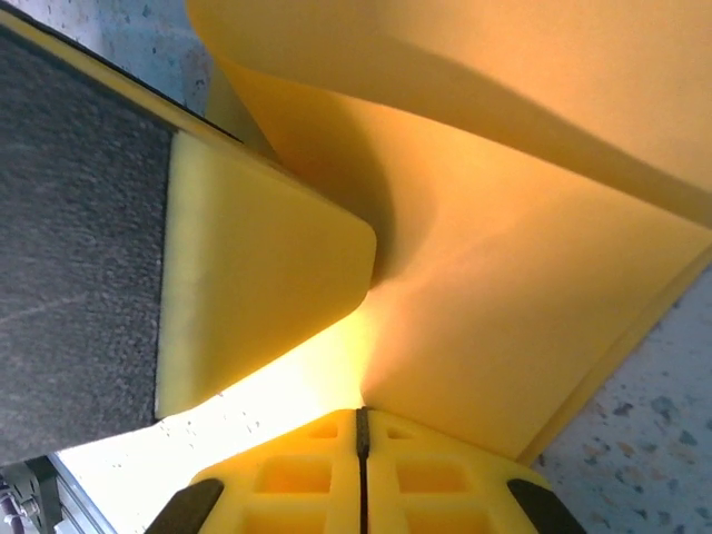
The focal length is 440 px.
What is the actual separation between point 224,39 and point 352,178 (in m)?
0.043

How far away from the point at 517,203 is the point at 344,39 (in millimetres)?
41

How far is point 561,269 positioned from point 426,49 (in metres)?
0.039

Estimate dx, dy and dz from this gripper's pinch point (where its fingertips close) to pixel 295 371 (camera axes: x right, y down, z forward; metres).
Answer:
(-0.016, -0.011, 0.012)

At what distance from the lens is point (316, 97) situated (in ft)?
0.245

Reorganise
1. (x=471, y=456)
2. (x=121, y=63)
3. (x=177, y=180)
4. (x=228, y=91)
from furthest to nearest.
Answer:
(x=121, y=63) > (x=228, y=91) > (x=471, y=456) > (x=177, y=180)

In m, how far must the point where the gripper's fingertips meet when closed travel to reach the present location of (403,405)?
0.012

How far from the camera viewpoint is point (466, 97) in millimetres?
65

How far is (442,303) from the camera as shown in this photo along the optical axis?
2.99 inches

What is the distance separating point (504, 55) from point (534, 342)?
43 millimetres

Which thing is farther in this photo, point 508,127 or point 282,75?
point 282,75

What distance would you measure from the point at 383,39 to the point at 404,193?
0.025 metres

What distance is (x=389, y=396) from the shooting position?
3.49 inches

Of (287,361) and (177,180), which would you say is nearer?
(177,180)

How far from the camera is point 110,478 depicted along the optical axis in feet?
0.687

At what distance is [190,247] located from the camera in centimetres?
4.8

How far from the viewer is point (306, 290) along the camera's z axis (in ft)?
0.211

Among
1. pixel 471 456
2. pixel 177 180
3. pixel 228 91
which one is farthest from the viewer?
pixel 228 91

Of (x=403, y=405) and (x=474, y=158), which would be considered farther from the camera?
(x=403, y=405)

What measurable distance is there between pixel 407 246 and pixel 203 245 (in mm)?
38

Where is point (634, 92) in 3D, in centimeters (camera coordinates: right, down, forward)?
(3.4, -2.2, 5.3)

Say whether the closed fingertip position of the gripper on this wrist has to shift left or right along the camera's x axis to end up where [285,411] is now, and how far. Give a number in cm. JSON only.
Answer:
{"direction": "left", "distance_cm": 2.0}

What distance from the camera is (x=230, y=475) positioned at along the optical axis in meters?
0.064

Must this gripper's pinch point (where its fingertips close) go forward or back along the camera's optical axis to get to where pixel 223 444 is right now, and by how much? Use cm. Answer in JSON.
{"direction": "forward", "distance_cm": 4.2}

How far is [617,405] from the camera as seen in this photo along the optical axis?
0.063 metres

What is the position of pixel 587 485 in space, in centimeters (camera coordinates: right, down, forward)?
(3.7, 3.4, 6.9)

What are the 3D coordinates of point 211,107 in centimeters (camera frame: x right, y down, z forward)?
(-3.3, -3.7, 9.8)
